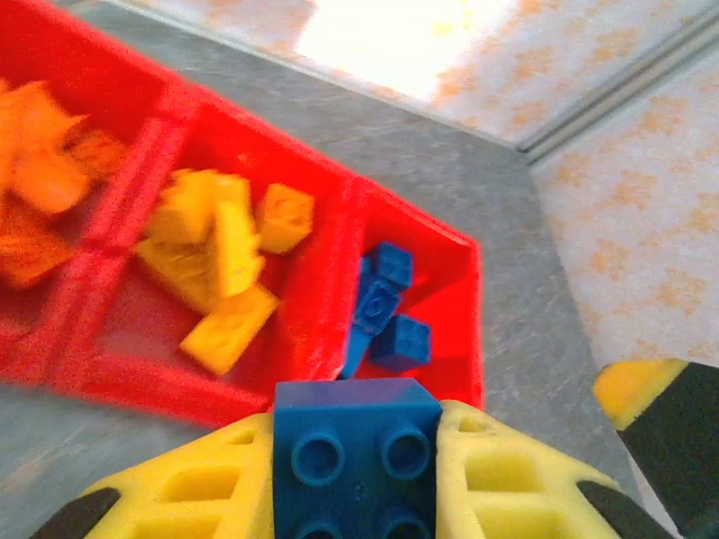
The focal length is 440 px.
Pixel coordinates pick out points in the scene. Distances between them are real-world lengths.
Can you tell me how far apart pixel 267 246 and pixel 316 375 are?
0.12 metres

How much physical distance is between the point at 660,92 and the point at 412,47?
0.32 m

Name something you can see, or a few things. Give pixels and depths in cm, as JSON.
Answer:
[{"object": "blue lego", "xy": [357, 449], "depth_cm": 7.8}, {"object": "containers", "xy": [303, 337], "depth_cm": 25.7}]

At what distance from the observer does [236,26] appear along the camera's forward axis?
422 millimetres

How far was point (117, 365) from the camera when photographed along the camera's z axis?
214 millimetres

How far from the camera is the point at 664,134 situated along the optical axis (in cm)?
53.6

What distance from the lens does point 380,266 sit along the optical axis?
0.34 m

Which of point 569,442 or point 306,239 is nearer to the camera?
point 306,239

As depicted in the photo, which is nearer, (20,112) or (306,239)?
(20,112)

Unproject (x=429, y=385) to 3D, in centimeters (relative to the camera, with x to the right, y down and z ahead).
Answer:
(5.6, 8.6, 32.9)

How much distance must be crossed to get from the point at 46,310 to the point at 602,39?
0.61 metres

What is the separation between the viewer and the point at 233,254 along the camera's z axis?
9.94 inches

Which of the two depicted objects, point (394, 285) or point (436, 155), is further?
point (436, 155)

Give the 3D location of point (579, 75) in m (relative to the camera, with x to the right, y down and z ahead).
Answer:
(0.289, -0.250, 0.563)

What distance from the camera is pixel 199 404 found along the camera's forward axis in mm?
235

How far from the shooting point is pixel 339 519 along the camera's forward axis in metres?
0.08

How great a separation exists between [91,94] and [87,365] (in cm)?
16.5

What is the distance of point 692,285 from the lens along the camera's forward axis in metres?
0.49
